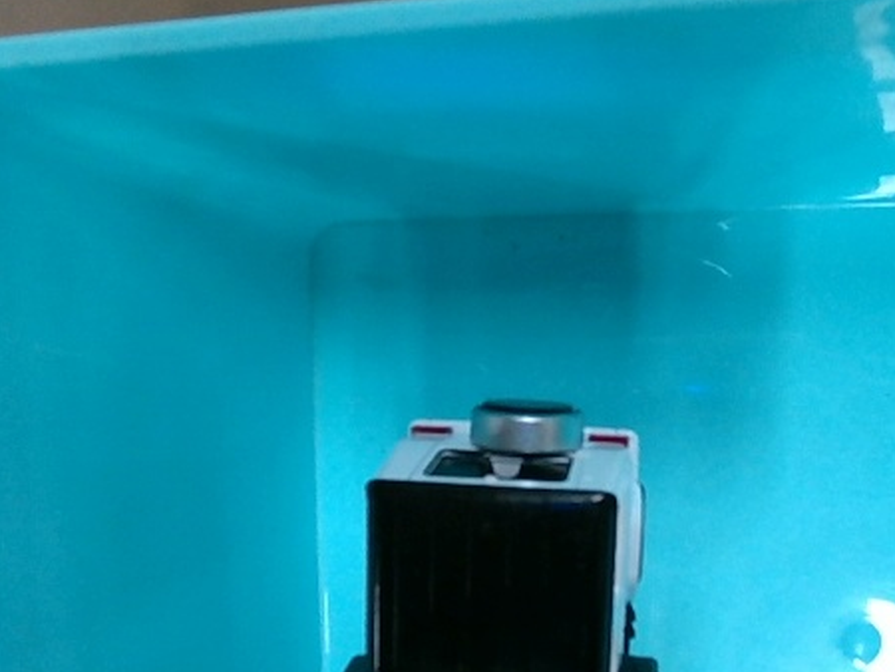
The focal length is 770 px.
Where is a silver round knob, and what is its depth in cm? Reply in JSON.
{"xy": [506, 426], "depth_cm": 14.1}
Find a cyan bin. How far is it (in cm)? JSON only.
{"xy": [834, 227], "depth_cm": 18.6}
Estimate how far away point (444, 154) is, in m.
0.159
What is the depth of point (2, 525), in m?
0.121
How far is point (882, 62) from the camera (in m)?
0.121
